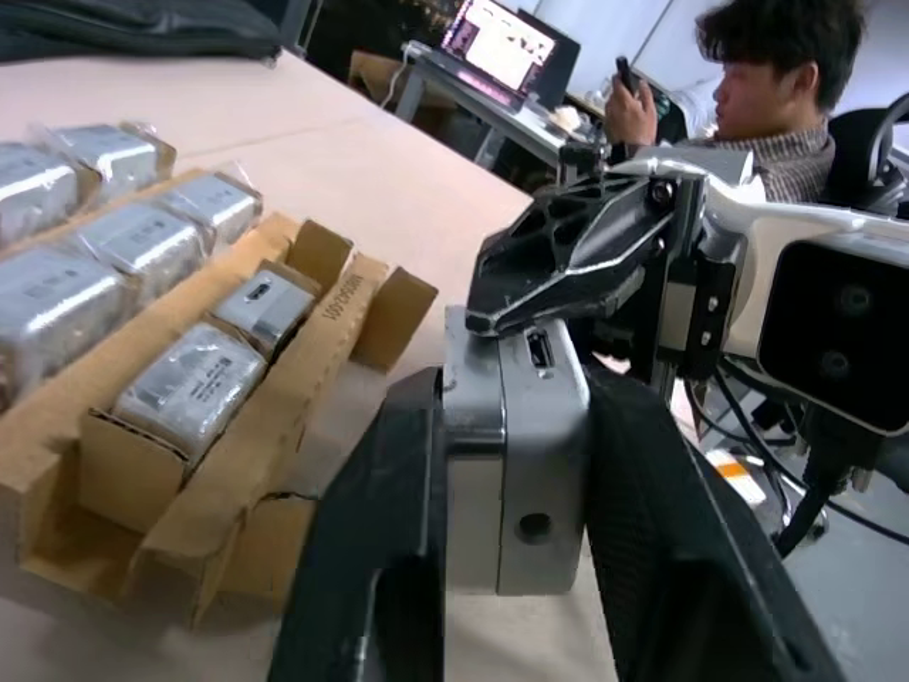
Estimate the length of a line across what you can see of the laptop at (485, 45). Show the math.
True span ≈ 25.6 cm
Edges: (451, 24), (537, 77)
Apparent span = sqrt((537 - 451)^2 + (77 - 24)^2) = 101 px
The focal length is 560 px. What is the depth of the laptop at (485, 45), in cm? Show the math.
Depth = focal length * true span / apparent span = 560 * 25.6 / 101 = 141.9 cm
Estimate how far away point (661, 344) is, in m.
0.149
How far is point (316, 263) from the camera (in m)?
0.258
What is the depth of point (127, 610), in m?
0.139
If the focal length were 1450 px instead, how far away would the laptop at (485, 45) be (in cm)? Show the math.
Depth = focal length * true span / apparent span = 1450 * 25.6 / 101 = 367.5 cm
